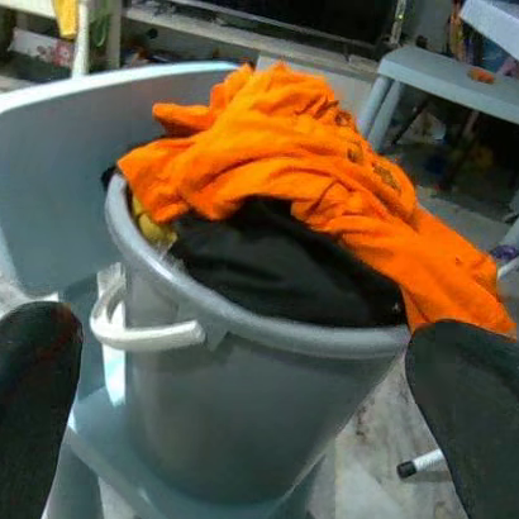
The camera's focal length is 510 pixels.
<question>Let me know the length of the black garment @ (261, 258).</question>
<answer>approx. 158 mm</answer>
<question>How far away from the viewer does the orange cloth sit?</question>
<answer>approx. 378 mm</answer>
